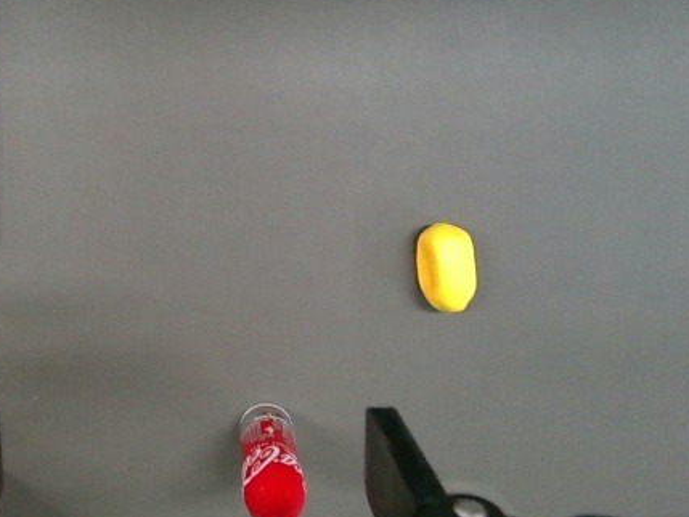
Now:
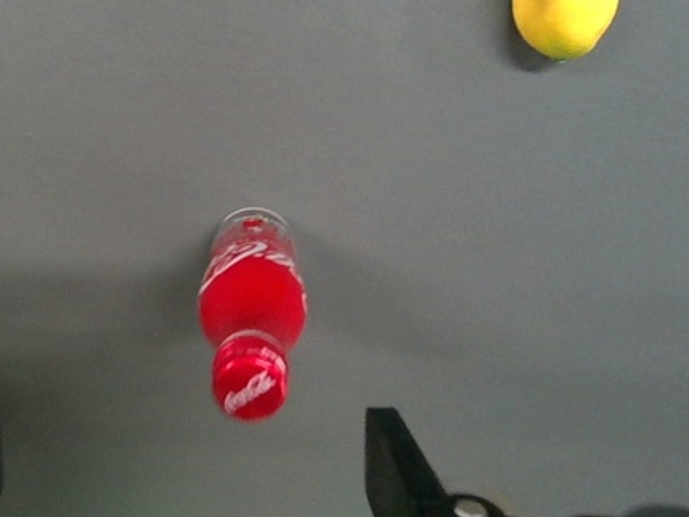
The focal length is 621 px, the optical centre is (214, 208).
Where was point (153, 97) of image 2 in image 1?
[197, 337]
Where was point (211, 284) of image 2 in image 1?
[250, 482]
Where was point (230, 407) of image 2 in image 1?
out of view
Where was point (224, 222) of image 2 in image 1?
[245, 415]
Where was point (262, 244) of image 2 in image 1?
[276, 448]
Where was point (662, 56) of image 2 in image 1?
[511, 297]
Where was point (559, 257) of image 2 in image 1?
[462, 421]
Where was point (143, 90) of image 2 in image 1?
[191, 334]
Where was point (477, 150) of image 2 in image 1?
[404, 358]
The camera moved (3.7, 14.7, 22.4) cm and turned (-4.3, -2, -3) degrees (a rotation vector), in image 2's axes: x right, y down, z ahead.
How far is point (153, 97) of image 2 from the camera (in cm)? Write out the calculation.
Same point in image 1: (197, 337)
Lens distortion: small
Corrected for the turn = (197, 337) rotated by (4.3, 2, 3) degrees = (213, 289)
Shift in y = 289 - 97 = 192 px
Pixels from centre = 289 - 208 = 81 px
Depth = (focal length * move down - pixels from centre * move ahead) / shift = (621 * 14.7 - 81 * 22.4) / 192 = (9128.7 - 1814.4) / 192 = 7314.3 / 192 = 38.1 cm
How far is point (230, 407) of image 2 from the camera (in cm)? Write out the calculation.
Same point in image 1: out of view, so can't triangulate
Depth by eye ~ 21.1 cm
